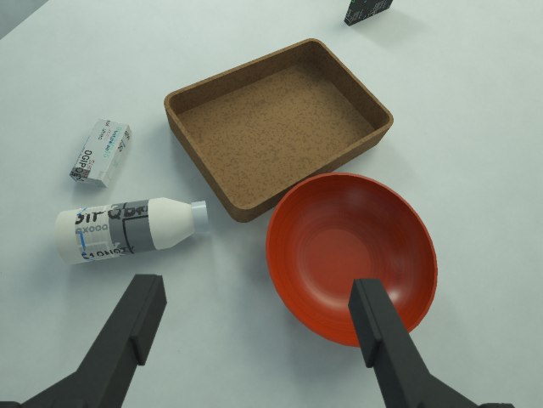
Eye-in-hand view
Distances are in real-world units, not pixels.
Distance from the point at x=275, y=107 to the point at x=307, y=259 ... 7.7 in
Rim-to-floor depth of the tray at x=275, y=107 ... 1.2 in
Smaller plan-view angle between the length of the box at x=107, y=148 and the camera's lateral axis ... 81°
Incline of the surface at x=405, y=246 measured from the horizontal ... 48°
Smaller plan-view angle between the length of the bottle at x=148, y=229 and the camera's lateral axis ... 13°
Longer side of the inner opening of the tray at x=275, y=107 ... 8.4 in
